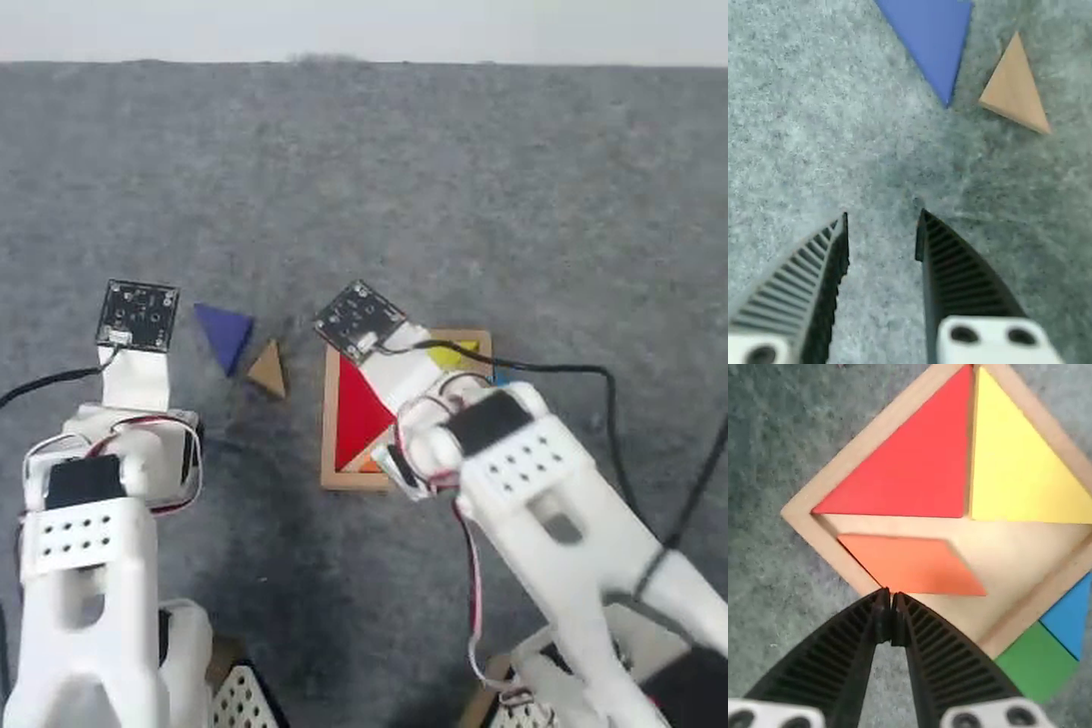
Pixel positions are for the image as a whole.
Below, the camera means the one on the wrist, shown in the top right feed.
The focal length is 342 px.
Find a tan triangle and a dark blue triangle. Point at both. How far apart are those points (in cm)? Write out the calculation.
Tan triangle: at (1017, 87), depth ≈ 14.4 cm
Dark blue triangle: at (933, 31), depth ≈ 14.8 cm
Difference in the image plane ≈ 4.3 cm
Depth difference = 14.8 - 14.4 = 0.4 cm
Distance = √(difference in the image plane² + depth difference²) = √(4.3² + 0.4²) = 4.3 cm
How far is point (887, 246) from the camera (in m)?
0.155
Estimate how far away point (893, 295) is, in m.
0.154
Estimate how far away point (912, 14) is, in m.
0.150
